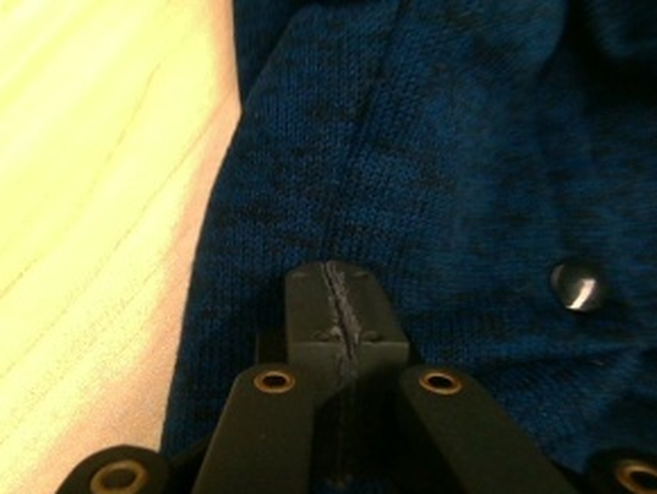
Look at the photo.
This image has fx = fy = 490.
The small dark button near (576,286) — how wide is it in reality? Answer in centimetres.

1.2 cm

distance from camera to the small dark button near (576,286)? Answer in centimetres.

11.7 cm

